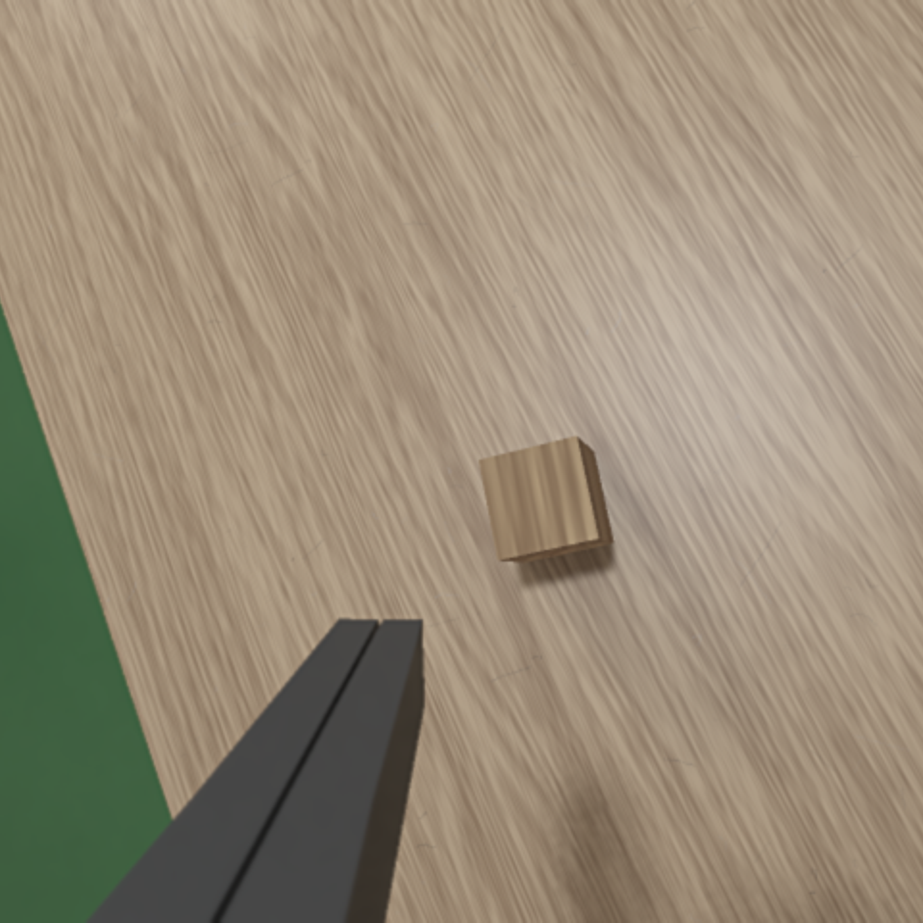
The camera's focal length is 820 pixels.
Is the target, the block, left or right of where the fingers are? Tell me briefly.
Confirmed: right.
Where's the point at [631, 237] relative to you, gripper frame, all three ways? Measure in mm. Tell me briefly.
The point at [631, 237] is 58 millimetres to the right, 74 millimetres up and 219 millimetres forward.
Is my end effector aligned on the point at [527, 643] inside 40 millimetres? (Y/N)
N
